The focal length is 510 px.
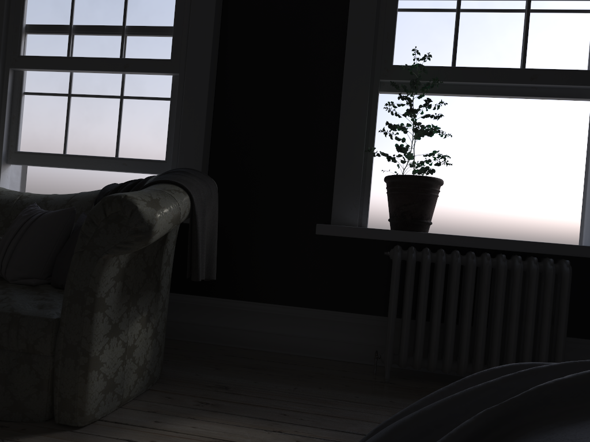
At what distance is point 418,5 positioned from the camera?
133 inches

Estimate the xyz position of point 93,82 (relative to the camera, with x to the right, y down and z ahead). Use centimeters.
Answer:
(-151, -112, 383)

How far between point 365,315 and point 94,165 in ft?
7.40

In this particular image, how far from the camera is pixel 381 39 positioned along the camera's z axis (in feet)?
11.1

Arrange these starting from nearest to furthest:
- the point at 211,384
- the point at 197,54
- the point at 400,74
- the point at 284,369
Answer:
the point at 211,384, the point at 284,369, the point at 400,74, the point at 197,54

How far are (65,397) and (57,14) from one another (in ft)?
9.98

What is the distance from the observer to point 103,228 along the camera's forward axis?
200cm

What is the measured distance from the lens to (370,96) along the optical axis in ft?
11.2

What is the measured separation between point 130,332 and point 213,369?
0.85 m

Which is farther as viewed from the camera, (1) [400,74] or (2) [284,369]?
(1) [400,74]

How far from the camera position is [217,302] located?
3652mm

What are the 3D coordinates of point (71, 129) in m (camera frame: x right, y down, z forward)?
(-1.69, -0.77, 3.86)

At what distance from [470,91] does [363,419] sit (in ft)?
7.17

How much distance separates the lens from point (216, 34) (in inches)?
143

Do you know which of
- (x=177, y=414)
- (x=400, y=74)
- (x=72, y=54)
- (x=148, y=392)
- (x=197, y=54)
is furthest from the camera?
(x=72, y=54)

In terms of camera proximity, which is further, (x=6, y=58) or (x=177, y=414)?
(x=6, y=58)

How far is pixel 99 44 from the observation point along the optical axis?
3767 mm

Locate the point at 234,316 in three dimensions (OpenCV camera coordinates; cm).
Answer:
(-43, 60, 362)

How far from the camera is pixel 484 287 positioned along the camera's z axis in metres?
2.98

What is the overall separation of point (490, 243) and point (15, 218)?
115 inches

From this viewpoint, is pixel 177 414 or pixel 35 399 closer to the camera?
pixel 35 399

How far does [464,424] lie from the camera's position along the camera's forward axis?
2.50 feet

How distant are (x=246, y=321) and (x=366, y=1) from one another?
2.32m
